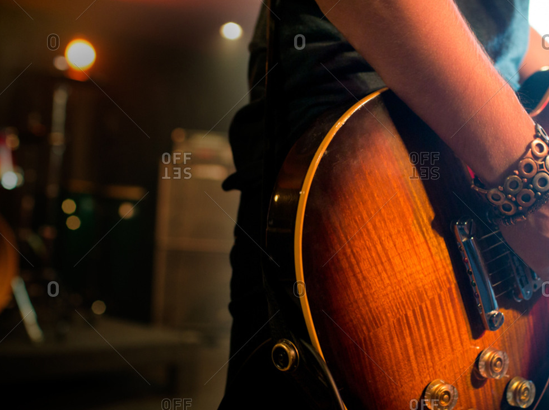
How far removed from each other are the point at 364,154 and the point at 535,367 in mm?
365

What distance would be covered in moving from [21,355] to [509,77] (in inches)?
71.2

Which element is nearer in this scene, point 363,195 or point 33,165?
point 363,195

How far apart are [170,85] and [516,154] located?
3.24m

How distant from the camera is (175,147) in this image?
3430 millimetres

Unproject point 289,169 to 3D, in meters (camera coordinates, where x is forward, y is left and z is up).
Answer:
(0.43, -0.02, 0.03)

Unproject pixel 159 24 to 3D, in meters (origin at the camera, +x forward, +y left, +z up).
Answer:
(3.03, 0.70, 1.12)

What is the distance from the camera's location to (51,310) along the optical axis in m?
2.46

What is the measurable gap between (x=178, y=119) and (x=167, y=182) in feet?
1.81

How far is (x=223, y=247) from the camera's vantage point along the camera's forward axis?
9.42ft

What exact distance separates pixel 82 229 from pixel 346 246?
2959 mm

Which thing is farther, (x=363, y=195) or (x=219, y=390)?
(x=219, y=390)

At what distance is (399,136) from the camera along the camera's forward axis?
462mm

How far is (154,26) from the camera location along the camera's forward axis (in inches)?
121

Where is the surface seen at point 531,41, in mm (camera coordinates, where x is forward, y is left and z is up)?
(812, -474, 302)

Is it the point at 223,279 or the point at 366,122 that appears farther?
the point at 223,279

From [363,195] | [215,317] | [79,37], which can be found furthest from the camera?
[79,37]

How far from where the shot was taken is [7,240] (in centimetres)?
233

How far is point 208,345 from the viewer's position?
247 centimetres

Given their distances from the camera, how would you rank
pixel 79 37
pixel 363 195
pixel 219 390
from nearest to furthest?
pixel 363 195 < pixel 219 390 < pixel 79 37

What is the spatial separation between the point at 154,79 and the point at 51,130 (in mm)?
1035

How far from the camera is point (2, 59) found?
3216mm

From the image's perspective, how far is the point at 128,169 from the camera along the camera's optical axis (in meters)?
3.70
